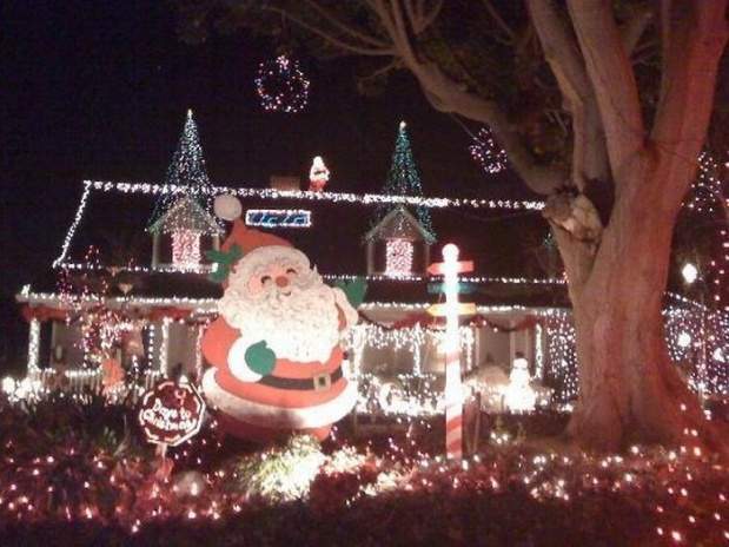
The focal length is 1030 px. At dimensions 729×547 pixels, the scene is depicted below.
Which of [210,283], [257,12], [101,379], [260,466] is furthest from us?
[210,283]

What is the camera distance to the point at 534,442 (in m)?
12.2

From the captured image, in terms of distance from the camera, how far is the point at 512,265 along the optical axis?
27893mm

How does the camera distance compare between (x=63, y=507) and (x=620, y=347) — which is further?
(x=620, y=347)

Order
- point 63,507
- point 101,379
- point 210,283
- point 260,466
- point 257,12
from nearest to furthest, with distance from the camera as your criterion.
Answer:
point 63,507
point 260,466
point 257,12
point 101,379
point 210,283

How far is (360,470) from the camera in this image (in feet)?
33.3

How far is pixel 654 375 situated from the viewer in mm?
11853

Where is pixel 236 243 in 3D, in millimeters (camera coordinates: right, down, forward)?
(-1565, -366, 12530)

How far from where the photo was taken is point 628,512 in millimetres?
8298

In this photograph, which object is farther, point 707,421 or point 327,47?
point 327,47

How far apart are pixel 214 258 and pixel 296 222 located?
48.3ft

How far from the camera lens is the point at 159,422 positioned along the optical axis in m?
10.7

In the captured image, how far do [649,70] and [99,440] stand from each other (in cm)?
1013

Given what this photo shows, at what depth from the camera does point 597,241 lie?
1215 centimetres

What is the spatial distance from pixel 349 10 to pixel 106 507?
8989 millimetres

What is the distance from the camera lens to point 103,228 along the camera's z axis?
26059 millimetres

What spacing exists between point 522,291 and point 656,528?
18423mm

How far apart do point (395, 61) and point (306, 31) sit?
1.43 metres

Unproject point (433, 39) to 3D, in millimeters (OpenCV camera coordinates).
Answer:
(995, -3347, 14719)

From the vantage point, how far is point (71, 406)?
1209cm

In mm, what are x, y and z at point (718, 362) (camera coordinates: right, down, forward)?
(7285, 1827, 21129)

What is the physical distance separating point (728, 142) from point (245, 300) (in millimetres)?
11367

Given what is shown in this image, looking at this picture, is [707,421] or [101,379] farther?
[101,379]
